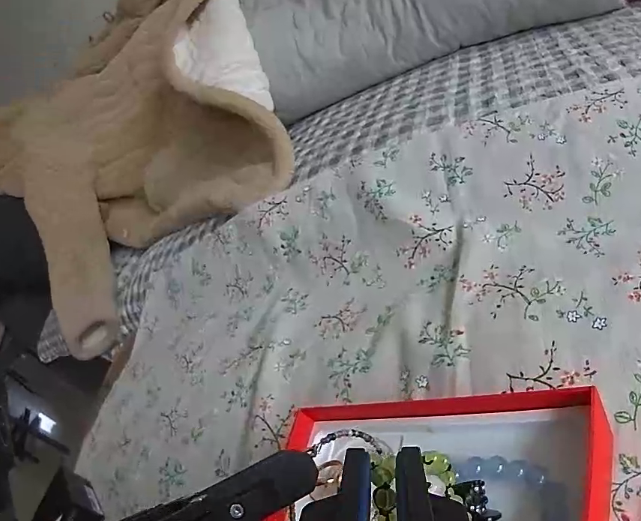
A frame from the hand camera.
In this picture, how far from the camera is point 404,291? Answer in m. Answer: About 0.389 metres.
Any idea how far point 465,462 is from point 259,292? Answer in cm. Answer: About 39.3 centimetres.
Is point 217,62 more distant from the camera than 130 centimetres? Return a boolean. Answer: False
